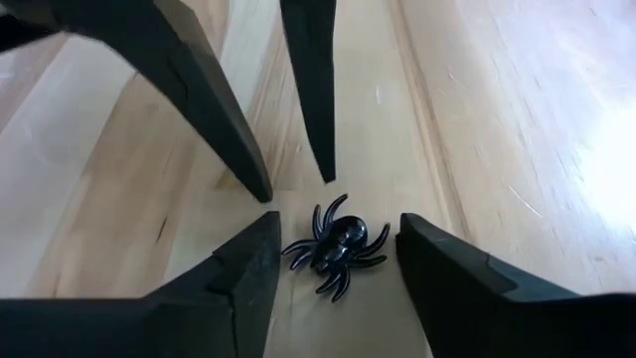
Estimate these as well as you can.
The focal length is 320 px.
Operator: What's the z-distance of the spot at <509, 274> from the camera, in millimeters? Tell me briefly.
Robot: Seen from the camera, the spot at <509, 274> lies at a depth of 68 mm.
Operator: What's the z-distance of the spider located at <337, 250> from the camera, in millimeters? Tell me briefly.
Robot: Seen from the camera, the spider located at <337, 250> lies at a depth of 94 mm.
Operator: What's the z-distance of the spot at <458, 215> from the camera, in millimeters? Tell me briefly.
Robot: Seen from the camera, the spot at <458, 215> lies at a depth of 102 mm.
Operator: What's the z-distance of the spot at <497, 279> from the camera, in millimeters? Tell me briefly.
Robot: Seen from the camera, the spot at <497, 279> lies at a depth of 64 mm.
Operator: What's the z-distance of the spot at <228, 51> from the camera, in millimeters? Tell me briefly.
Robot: Seen from the camera, the spot at <228, 51> lies at a depth of 146 mm.
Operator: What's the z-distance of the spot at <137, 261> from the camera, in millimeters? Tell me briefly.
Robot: Seen from the camera, the spot at <137, 261> lies at a depth of 94 mm.
